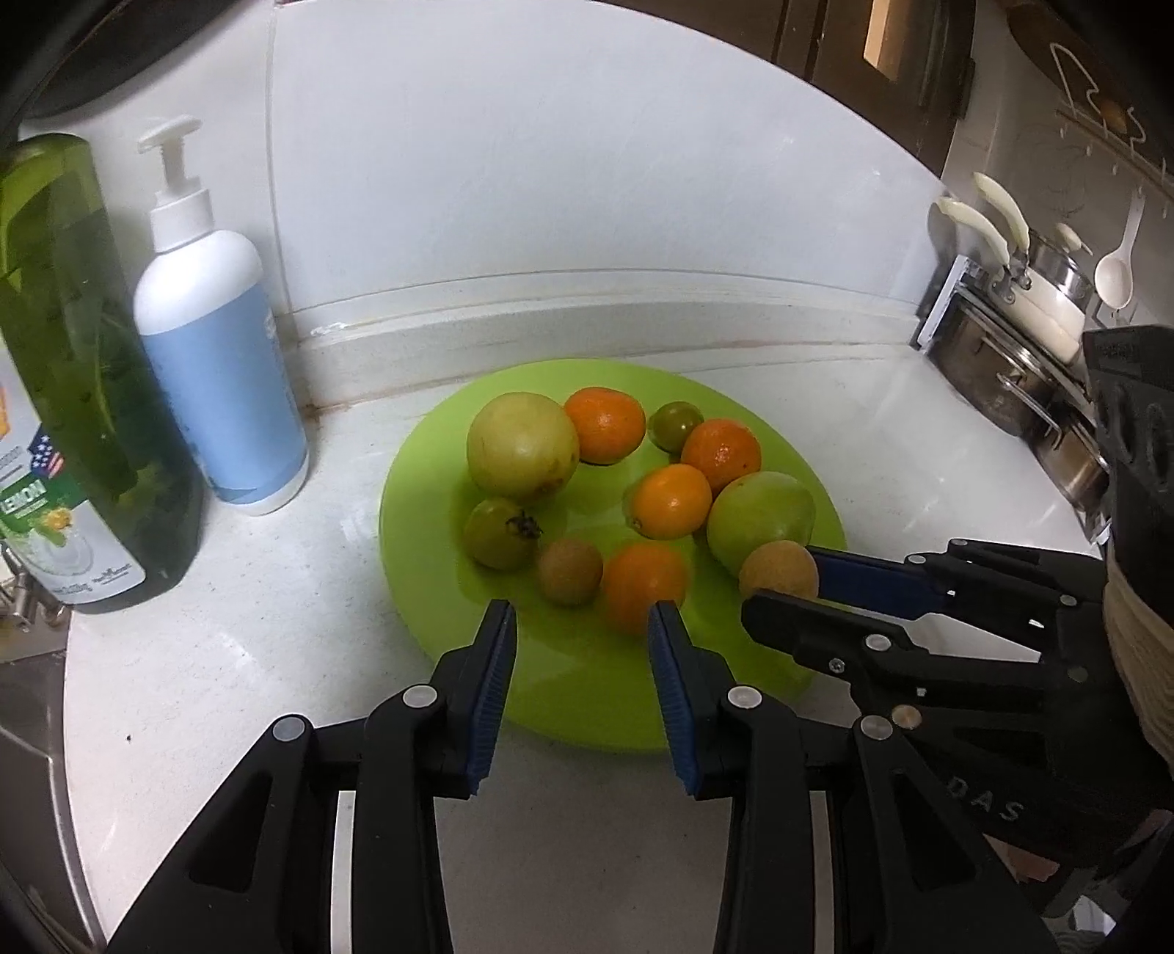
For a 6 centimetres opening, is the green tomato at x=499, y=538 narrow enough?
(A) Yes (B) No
(A) Yes
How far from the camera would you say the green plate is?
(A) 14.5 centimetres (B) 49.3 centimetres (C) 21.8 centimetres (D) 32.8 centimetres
(A) 14.5 centimetres
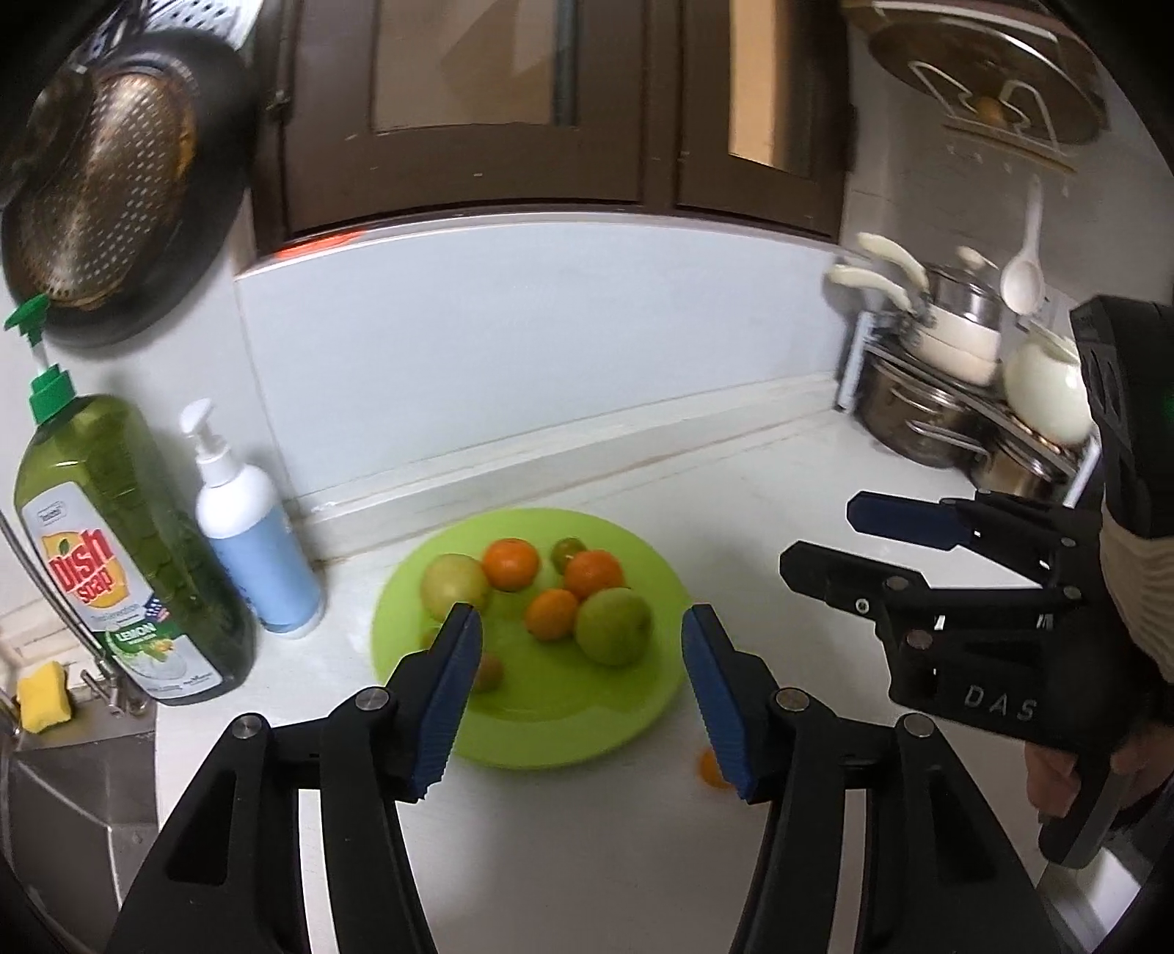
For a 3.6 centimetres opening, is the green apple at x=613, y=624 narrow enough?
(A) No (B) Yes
(A) No
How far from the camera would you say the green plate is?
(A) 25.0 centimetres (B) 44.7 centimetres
(A) 25.0 centimetres
